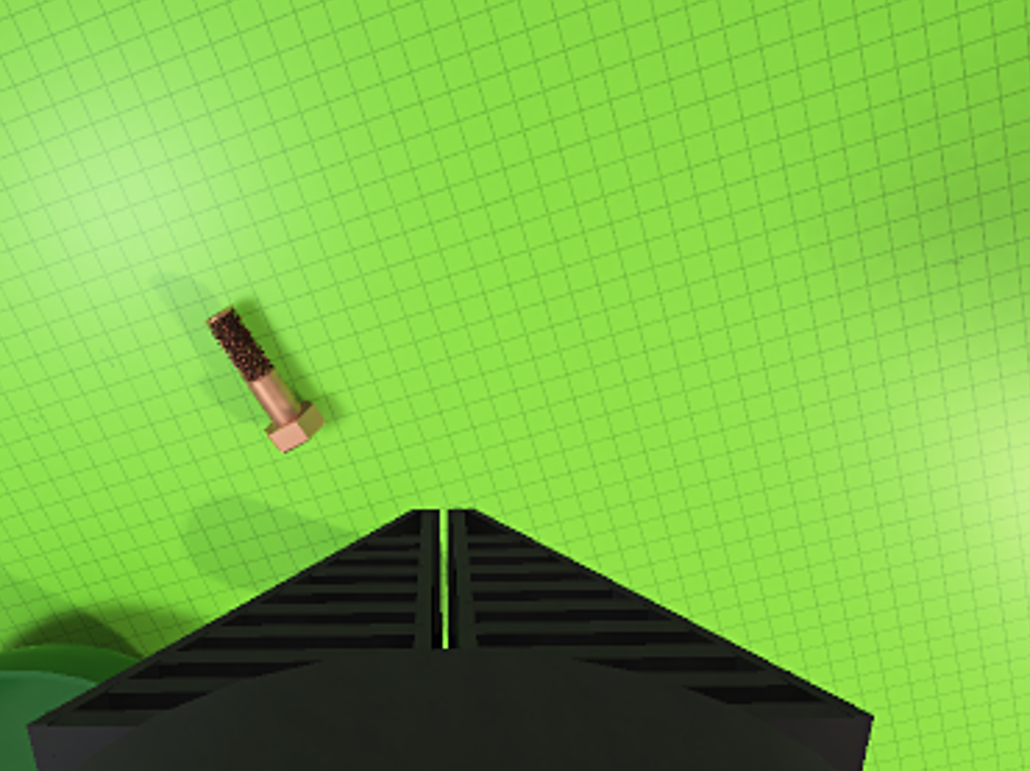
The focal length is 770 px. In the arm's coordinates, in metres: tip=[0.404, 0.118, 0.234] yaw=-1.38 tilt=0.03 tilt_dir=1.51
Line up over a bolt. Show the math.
Bolt: pixel (265, 382)
Spot straight below the gripper: (454, 288)
Offset right in the image ≈ -0.066 m
Offset up in the image ≈ -0.028 m
Image right, in the arm's axes = (cos(yaw), sin(yaw)) = (cos(-1.38), sin(-1.38)) = (0.190, -0.982)
Image up, in the arm's axes = (-sin(yaw), cos(yaw)) = (0.982, 0.190)
Move = offset right × image right + offset up × image up = -0.066 × (0.190, -0.982) + (-0.028) × (0.982, 0.190) = (-0.040, 0.059) m
Target = tip + move = (0.404, 0.118) + (-0.040, 0.059) = (0.364, 0.177) m
Length of the move = √((-0.040)² + 0.059²) = 0.071 m
Lined up before moving (within 0.02 m)? 0.071 ≥ 0.02, so no
